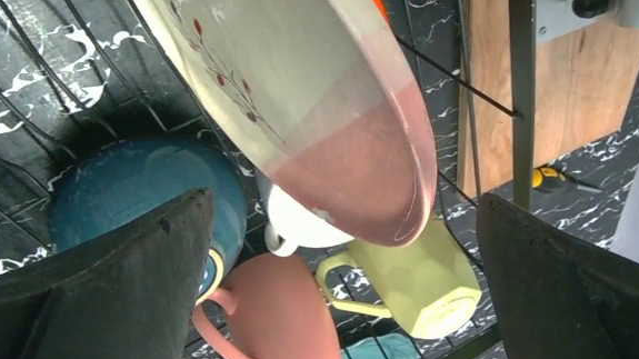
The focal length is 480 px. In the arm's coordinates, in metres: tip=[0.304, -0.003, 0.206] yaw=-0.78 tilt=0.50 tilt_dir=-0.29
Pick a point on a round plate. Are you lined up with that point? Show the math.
Round plate: at (347, 171)
Going straight down, the gripper lands at: (270, 96)
Error right in the image: about 0.020 m
Error up in the image: about -0.023 m
Image right, in the arm's axes = (cos(yaw), sin(yaw)) = (cos(-0.78), sin(-0.78)) = (0.711, -0.703)
Image up, in the arm's axes = (-sin(yaw), cos(yaw)) = (0.703, 0.711)
Move = error right * image right + error up * image up = 0.020 * (0.711, -0.703) + (-0.023) * (0.703, 0.711) = (-0.002, -0.030) m
New position = tip + move = (0.304, -0.003) + (-0.002, -0.030) = (0.302, -0.033) m
Distance to move = sqrt((-0.002)^2 + (-0.030)^2) = 0.030 m
Lined up (within 0.02 m)? 0.030 >= 0.02, so no
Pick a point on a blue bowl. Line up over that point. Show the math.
Blue bowl: at (148, 169)
Going straight down, the gripper lands at: (270, 96)
Error right in the image: about -0.057 m
Error up in the image: about -0.073 m
Image right, in the arm's axes = (cos(yaw), sin(yaw)) = (cos(-0.78), sin(-0.78)) = (0.711, -0.703)
Image up, in the arm's axes = (-sin(yaw), cos(yaw)) = (0.703, 0.711)
Move = error right * image right + error up * image up = -0.057 * (0.711, -0.703) + (-0.073) * (0.703, 0.711) = (-0.092, -0.012) m
New position = tip + move = (0.304, -0.003) + (-0.092, -0.012) = (0.212, -0.015) m
Distance to move = sqrt((-0.092)^2 + (-0.012)^2) = 0.093 m
Already lined up (within 0.02 m)? 0.093 >= 0.02, so no
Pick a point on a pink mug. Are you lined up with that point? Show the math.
Pink mug: at (281, 352)
Going straight down, the gripper lands at: (270, 96)
Error right in the image: about -0.008 m (as if seen from straight overhead; perspective puts the point's pixel right of the landing spot)
Error up in the image: about -0.221 m
Image right, in the arm's axes = (cos(yaw), sin(yaw)) = (cos(-0.78), sin(-0.78)) = (0.711, -0.703)
Image up, in the arm's axes = (-sin(yaw), cos(yaw)) = (0.703, 0.711)
Move = error right * image right + error up * image up = -0.008 * (0.711, -0.703) + (-0.221) * (0.703, 0.711) = (-0.161, -0.152) m
New position = tip + move = (0.304, -0.003) + (-0.161, -0.152) = (0.143, -0.155) m
Distance to move = sqrt((-0.161)^2 + (-0.152)^2) = 0.221 m
Lined up (within 0.02 m)? 0.221 >= 0.02, so no
